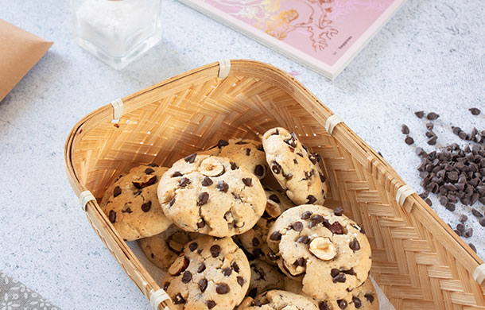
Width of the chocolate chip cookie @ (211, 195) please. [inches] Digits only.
2.7
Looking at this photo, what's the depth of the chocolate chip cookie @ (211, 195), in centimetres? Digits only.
54.6
